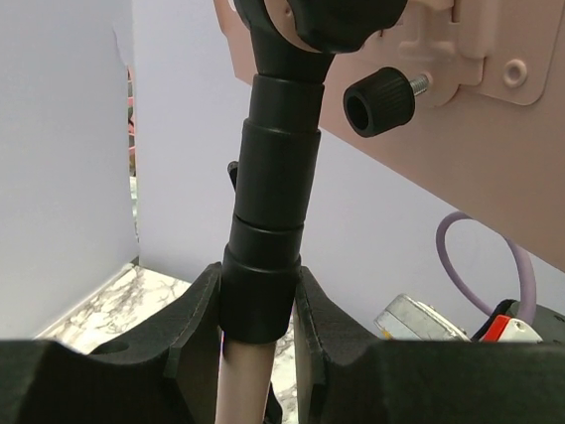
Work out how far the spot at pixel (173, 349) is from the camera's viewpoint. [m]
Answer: 0.07
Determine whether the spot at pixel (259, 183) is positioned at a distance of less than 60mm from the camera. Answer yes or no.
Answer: No
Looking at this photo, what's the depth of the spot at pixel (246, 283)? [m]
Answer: 0.12
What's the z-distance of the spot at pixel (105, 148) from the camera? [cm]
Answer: 69
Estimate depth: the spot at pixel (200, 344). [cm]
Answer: 9
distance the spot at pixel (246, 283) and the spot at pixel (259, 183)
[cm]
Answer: 3
